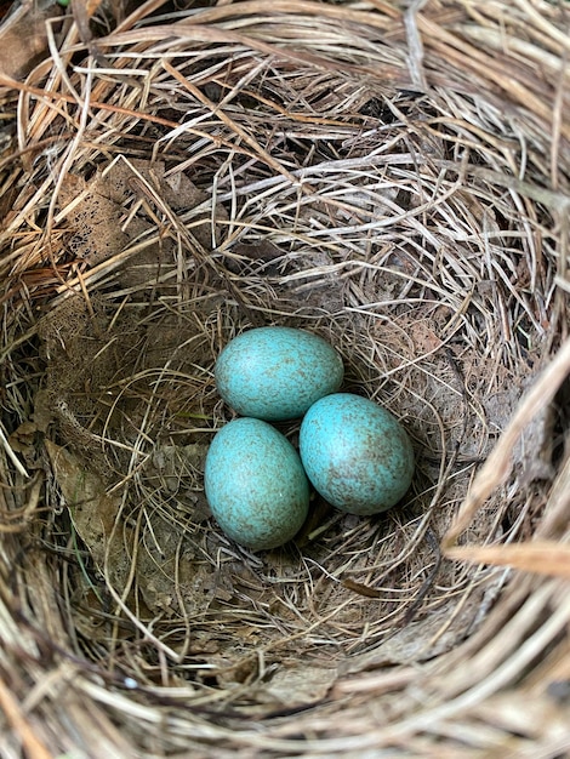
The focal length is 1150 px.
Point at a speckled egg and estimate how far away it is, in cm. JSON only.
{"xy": [277, 372], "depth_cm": 24.2}
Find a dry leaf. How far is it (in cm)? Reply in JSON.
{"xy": [91, 512], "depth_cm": 23.8}
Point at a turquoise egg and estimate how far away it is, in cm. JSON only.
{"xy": [256, 484], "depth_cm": 23.3}
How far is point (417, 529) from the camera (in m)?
0.239
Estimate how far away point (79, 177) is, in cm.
24.4
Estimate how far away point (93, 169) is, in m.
0.247
